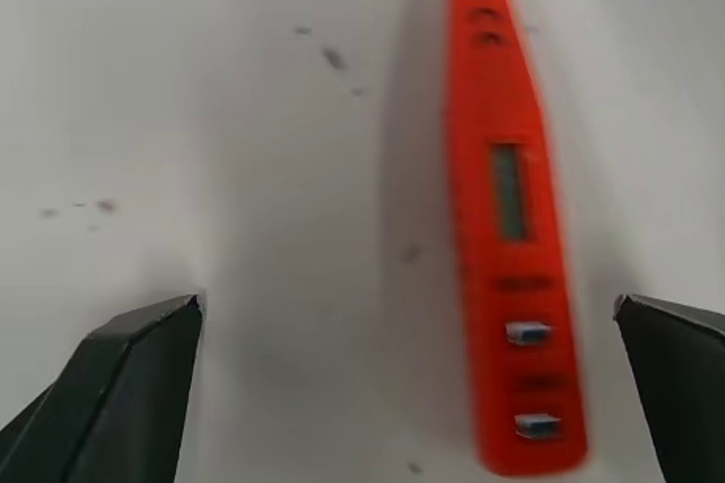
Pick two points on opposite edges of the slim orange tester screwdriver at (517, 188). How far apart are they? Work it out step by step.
True size: about 1.6 cm
Opposite edges: (453, 195), (555, 184)
Size in the image = sqrt((555 - 453)^2 + (195 - 184)^2) = 103 px
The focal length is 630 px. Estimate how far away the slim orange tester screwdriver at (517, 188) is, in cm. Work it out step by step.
Depth = focal length * true size / size in the image = 630 * 1.6 / 103 = 9.8 cm
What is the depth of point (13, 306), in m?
0.101
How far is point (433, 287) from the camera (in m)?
0.104
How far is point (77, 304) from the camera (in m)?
0.102
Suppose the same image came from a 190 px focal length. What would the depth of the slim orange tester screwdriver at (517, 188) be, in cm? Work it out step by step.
Depth = focal length * true size / size in the image = 190 * 1.6 / 103 = 3.0 cm
